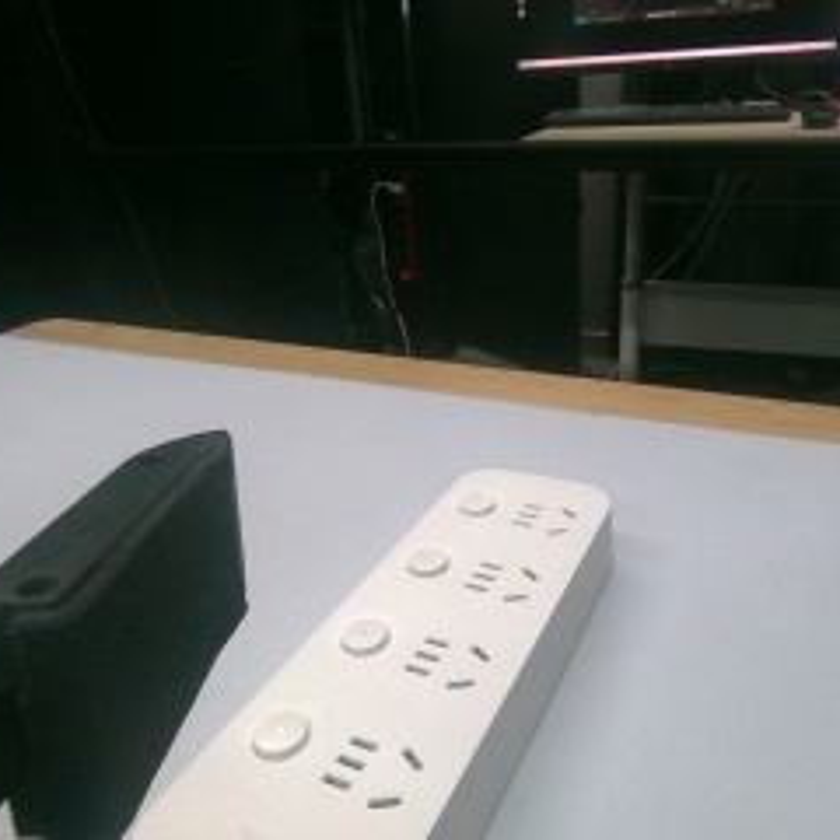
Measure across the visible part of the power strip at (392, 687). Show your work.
Actual size: about 7.5 cm
Opposite edges: (326, 625), (503, 790)
Apparent size = sqrt((503 - 326)^2 + (790 - 625)^2) = 242 px
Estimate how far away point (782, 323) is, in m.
1.724
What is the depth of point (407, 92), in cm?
216.3
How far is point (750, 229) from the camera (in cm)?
205.4
